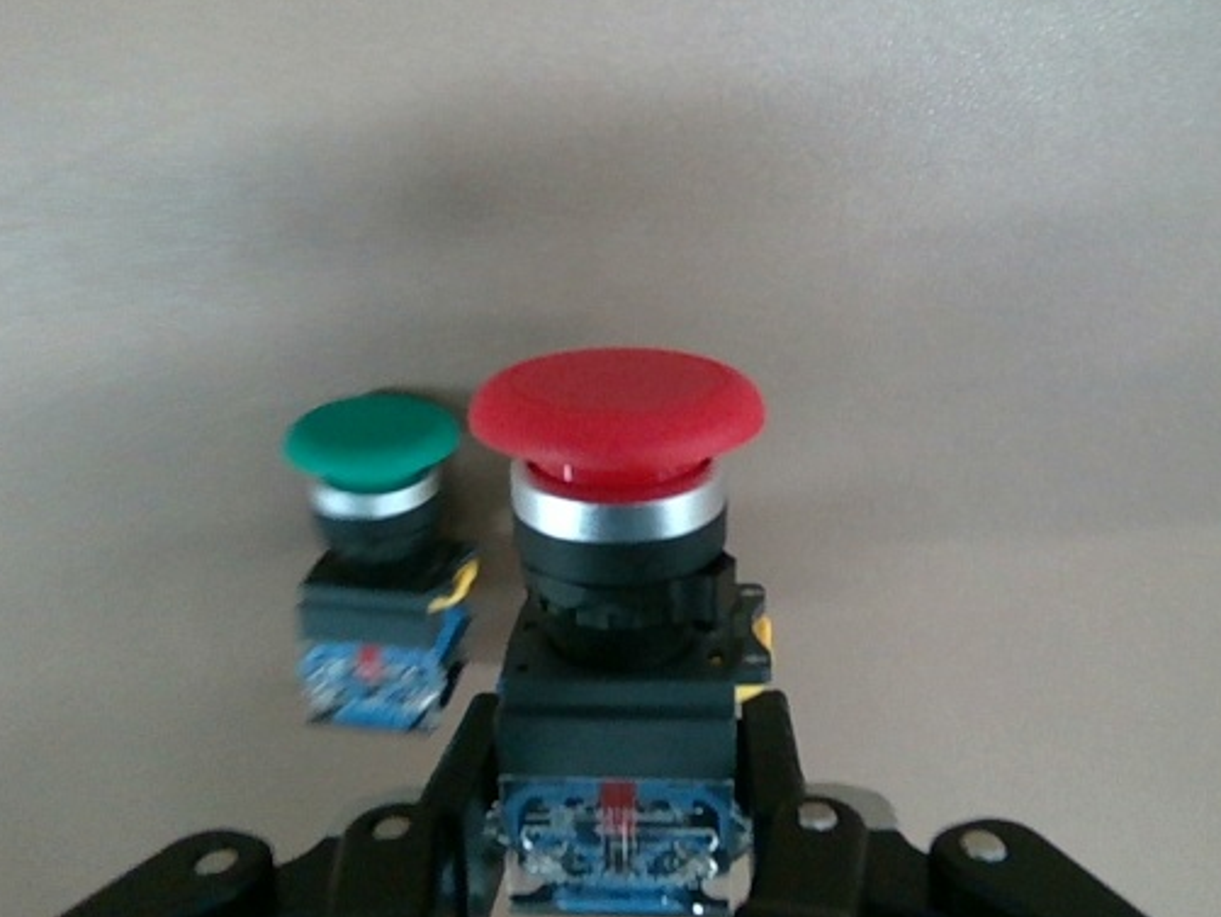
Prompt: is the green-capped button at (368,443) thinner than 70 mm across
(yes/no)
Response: Yes.

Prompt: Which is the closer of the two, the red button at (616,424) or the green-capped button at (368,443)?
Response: It's the red button.

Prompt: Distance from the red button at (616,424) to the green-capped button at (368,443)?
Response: Somewhere around 11.3 cm.

